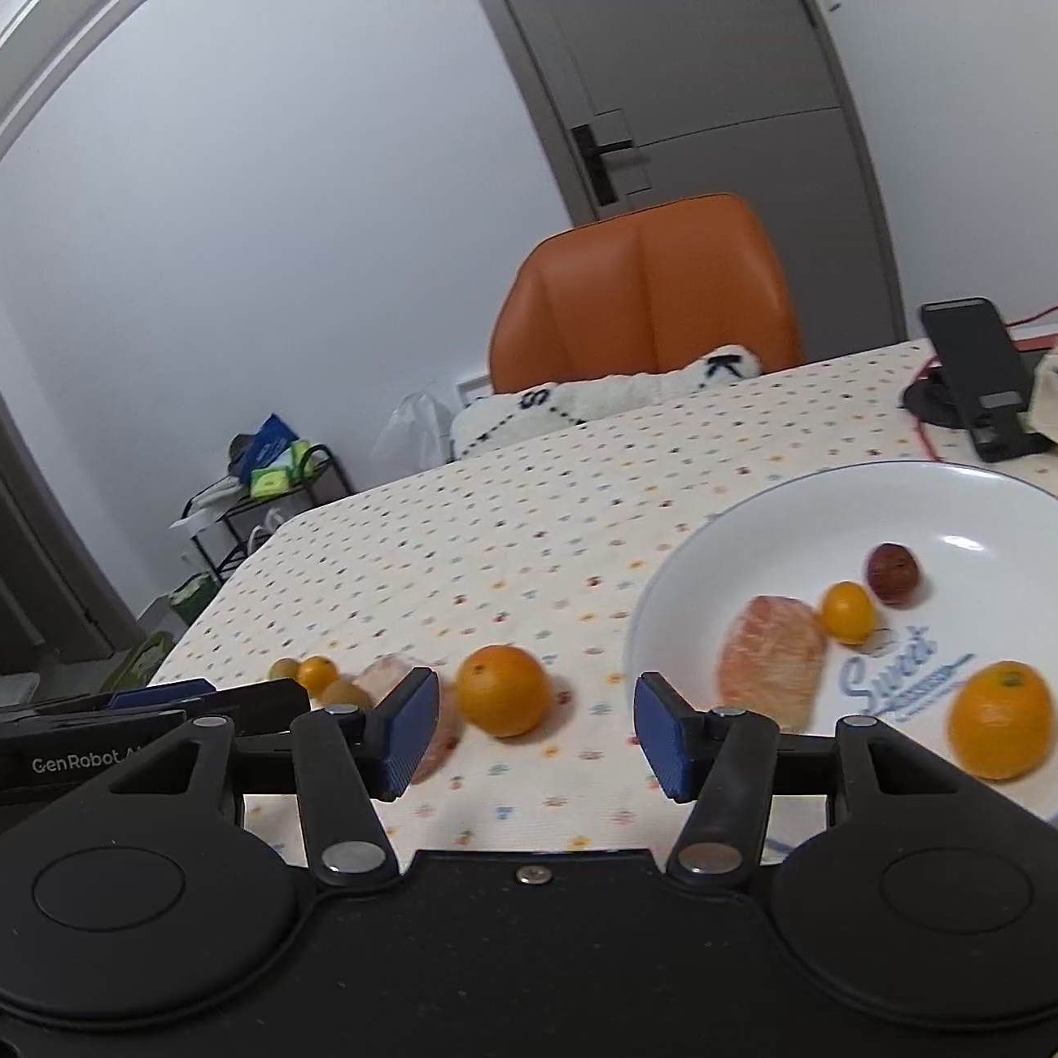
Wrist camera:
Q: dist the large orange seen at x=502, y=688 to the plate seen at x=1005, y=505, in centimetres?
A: 23.7 centimetres
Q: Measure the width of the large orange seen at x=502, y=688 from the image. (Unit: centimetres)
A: 4.4 centimetres
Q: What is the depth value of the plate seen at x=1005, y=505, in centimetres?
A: 20.9 centimetres
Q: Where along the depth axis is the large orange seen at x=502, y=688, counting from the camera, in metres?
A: 0.249 metres
